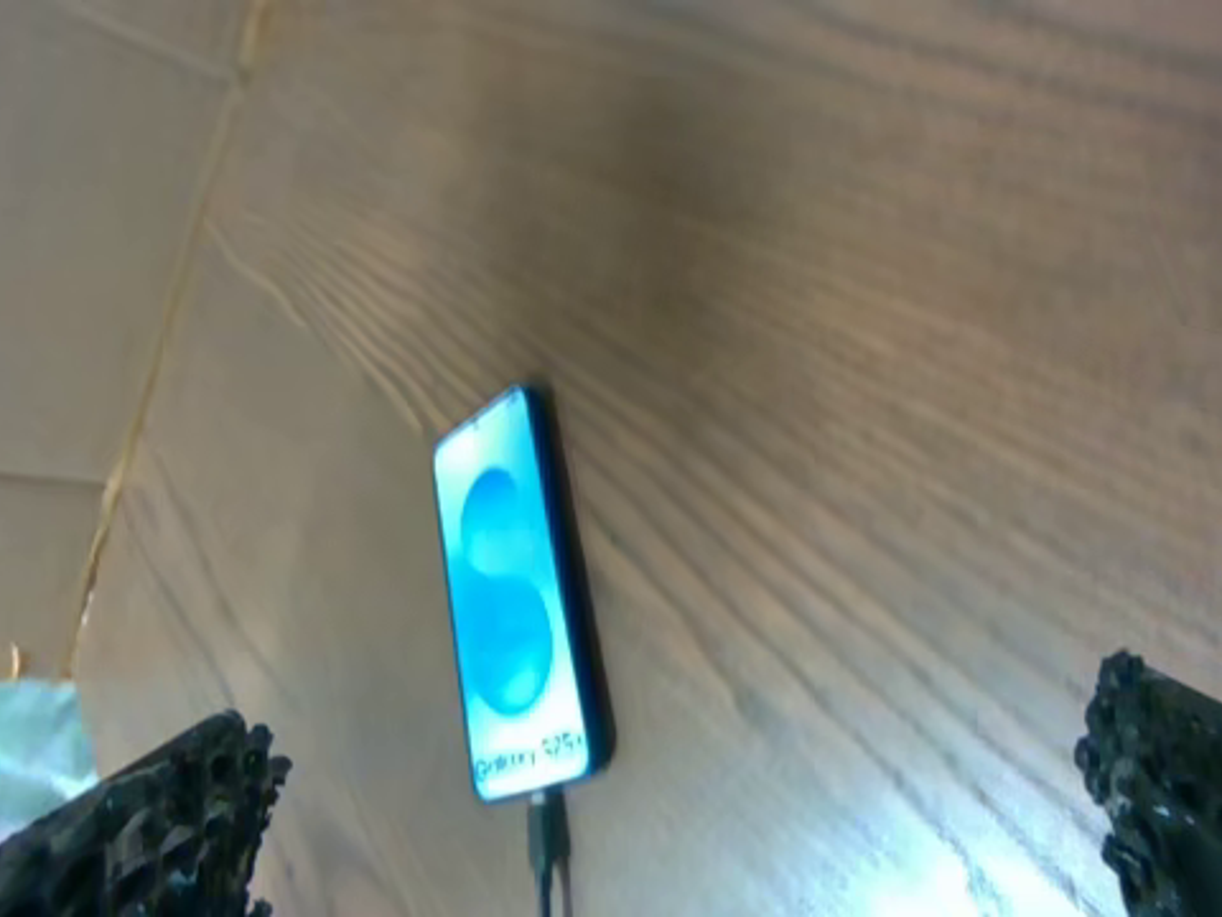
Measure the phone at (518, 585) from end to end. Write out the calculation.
Actual size ~ 15.5 cm
Edges: (494, 402), (545, 786)
Apparent size = sqrt((545 - 494)**2 + (786 - 402)**2) = 387 px
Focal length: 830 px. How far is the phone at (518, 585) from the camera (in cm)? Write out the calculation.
Depth = focal length * actual size / apparent size = 830 * 15.5 / 387 = 33.2 cm
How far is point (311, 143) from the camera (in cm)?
56.0
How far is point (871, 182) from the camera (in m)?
0.254
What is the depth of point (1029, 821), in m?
0.197
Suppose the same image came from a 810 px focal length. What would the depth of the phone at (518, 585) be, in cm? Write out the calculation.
Depth = focal length * actual size / apparent size = 810 * 15.5 / 387 = 32.4 cm
